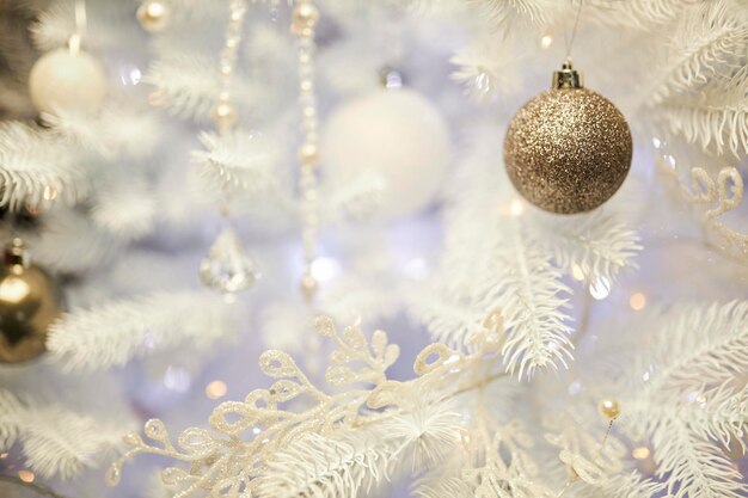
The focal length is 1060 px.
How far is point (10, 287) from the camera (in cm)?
58.8
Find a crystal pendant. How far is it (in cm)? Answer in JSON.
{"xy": [228, 264], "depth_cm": 61.8}
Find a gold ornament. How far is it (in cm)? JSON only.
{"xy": [568, 147], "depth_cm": 49.5}
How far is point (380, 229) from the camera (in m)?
0.693
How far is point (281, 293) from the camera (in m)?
0.655
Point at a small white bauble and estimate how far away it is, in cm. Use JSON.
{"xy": [390, 147], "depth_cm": 63.2}
